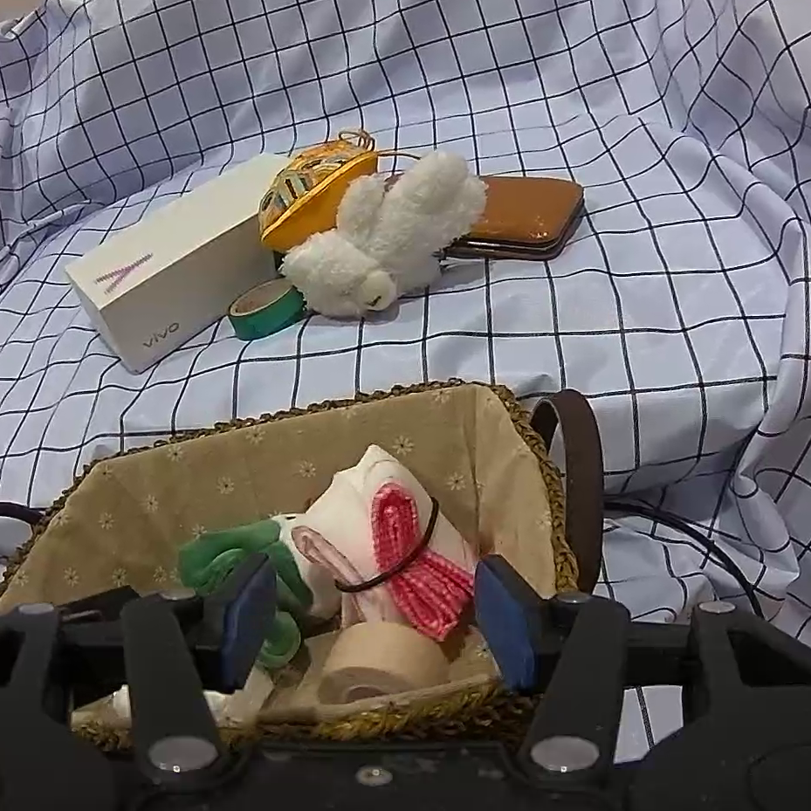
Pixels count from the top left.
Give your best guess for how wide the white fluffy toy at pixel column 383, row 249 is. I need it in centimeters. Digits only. 6.7
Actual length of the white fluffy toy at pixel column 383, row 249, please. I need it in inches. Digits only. 4.4
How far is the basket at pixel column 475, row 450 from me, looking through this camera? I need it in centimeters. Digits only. 30.4
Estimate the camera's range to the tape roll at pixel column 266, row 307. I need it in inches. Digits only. 14.2
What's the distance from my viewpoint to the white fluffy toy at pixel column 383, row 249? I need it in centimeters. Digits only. 33.0
